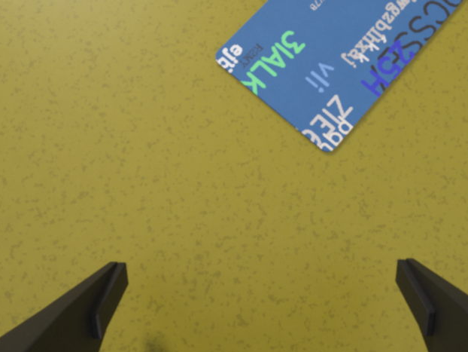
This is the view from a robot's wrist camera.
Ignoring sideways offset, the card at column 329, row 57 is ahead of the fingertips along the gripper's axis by 5.3 cm.
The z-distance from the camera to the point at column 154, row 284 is 14.5 cm.
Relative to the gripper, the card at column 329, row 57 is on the right.
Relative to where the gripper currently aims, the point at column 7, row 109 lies 8.6 cm to the left and 4.0 cm up.
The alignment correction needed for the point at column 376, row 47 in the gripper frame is 4.2 cm to the right and 5.9 cm up.
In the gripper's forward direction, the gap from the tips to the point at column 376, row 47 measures 5.7 cm.
